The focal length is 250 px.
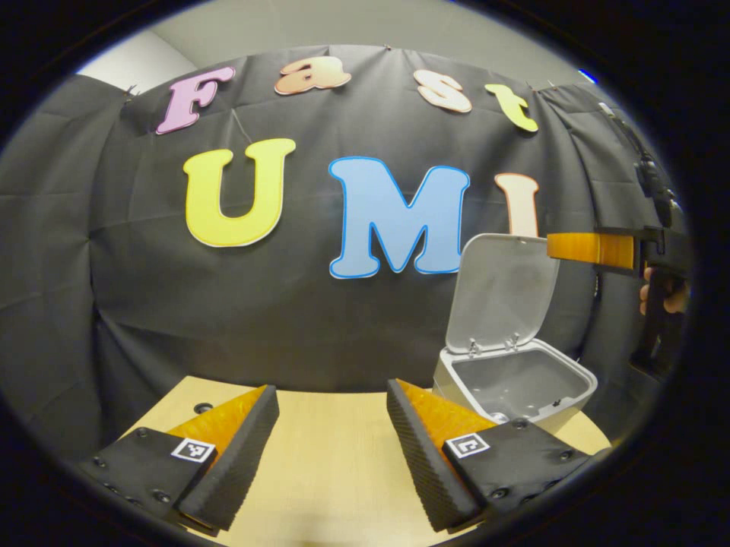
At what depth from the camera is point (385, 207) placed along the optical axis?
0.560 metres

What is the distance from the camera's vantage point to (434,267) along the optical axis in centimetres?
58.4

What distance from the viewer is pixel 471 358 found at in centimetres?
34.2

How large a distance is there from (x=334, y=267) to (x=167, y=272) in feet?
1.529

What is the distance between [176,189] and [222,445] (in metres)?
0.730

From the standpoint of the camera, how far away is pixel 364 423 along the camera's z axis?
1.596 feet

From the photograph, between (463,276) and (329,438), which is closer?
(463,276)

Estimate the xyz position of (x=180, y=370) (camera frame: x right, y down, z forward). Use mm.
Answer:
(-568, 350, 542)

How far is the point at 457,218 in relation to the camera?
58.6 centimetres

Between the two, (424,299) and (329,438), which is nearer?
(329,438)

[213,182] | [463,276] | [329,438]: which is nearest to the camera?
[463,276]

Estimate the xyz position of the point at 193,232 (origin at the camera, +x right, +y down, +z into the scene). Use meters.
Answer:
(-0.438, -0.127, 0.507)

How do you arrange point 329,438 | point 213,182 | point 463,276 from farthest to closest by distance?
point 213,182, point 329,438, point 463,276

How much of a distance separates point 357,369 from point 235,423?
0.550 metres

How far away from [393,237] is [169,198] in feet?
2.077

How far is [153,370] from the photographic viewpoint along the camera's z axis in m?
0.530

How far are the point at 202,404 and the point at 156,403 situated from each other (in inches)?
16.22

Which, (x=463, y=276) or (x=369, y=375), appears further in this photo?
(x=369, y=375)

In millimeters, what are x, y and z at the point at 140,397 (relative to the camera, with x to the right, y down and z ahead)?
(-870, 571, 520)

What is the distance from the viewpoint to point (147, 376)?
52.6 cm

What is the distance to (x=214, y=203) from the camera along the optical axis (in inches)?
20.13

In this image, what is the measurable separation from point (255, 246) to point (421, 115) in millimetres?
637

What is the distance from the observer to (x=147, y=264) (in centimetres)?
49.0
